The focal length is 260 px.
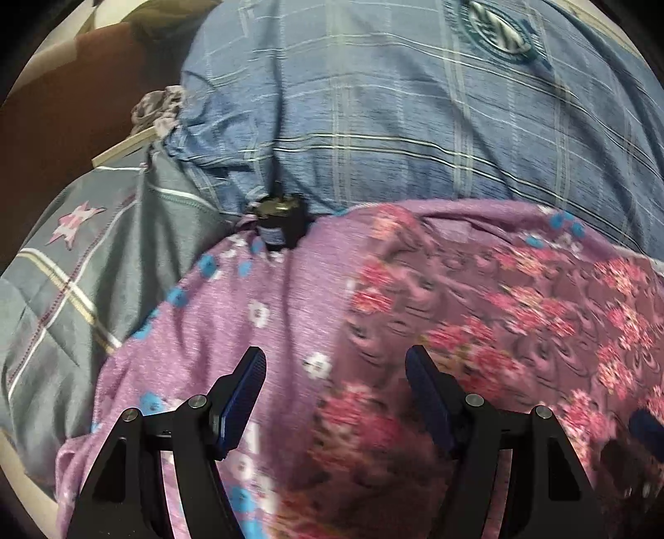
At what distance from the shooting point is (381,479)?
0.10 meters

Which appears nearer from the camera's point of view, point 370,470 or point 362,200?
point 370,470

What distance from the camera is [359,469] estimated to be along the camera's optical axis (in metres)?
0.11

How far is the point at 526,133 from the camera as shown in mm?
213

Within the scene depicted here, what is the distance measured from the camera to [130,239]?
226 millimetres

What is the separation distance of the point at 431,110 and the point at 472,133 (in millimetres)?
56

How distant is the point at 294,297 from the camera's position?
0.747ft

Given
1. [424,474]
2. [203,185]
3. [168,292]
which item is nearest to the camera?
[424,474]

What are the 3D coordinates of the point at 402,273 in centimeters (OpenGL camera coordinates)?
(5.0, 0.7, -18.6)

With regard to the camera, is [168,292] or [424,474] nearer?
[424,474]

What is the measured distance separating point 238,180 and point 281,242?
12.1cm

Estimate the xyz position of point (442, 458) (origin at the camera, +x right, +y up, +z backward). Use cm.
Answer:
(5.7, -9.5, -10.5)

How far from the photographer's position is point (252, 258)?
278mm

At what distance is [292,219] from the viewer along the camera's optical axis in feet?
1.04

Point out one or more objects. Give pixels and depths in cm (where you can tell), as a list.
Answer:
- lilac floral sheet [233,315]: 21.6 cm
- blue plaid pillow [415,125]: 25.6 cm
- small dark bottle [278,224]: 31.4 cm
- star [72,222]
- brown headboard [62,104]

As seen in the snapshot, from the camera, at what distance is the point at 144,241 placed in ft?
0.77

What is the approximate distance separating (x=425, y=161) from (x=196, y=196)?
0.30 meters

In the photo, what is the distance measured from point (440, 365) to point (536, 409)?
0.08 metres
